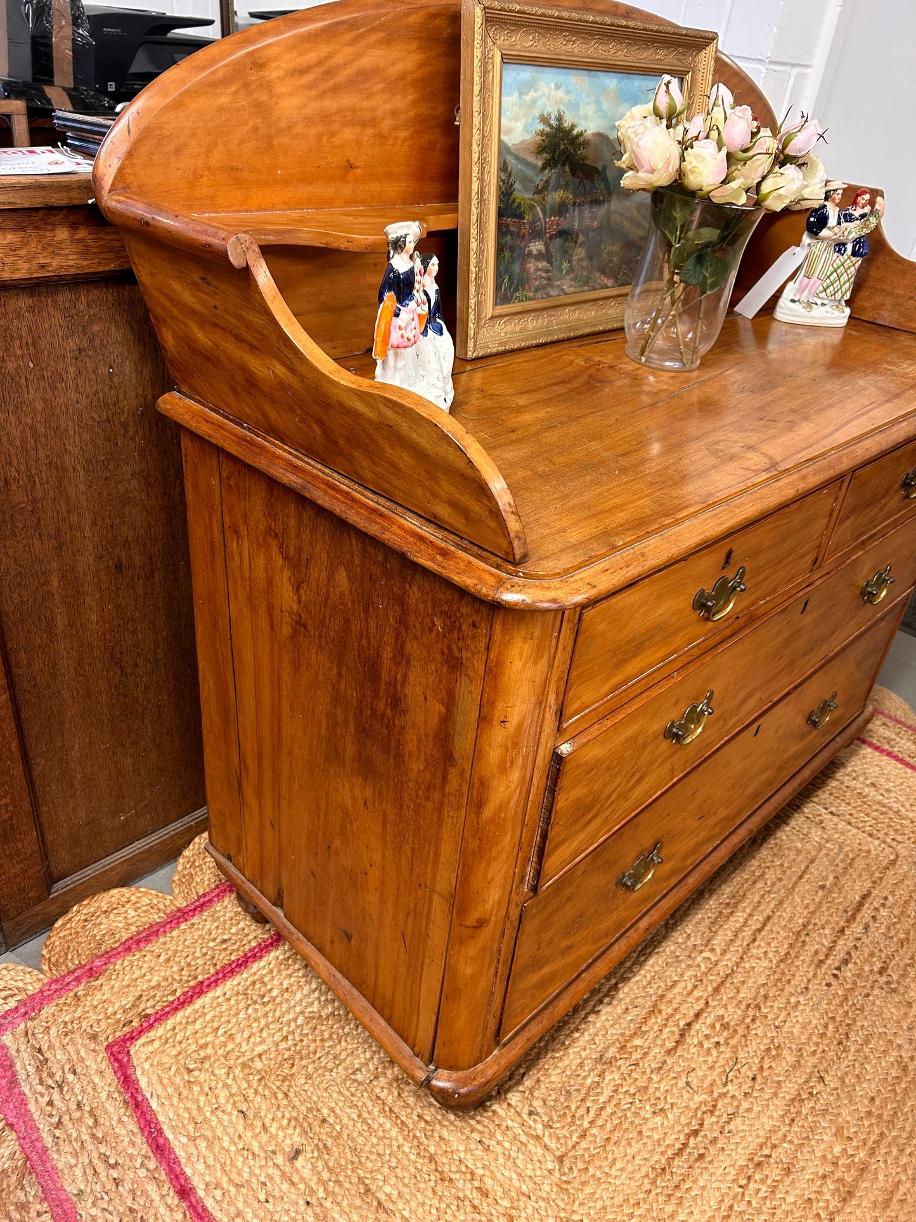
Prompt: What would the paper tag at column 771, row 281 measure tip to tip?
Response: 13 centimetres

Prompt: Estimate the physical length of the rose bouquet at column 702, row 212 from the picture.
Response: 32 centimetres

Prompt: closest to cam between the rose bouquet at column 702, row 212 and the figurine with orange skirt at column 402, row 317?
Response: The figurine with orange skirt

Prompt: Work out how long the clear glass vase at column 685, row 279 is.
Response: 21 centimetres

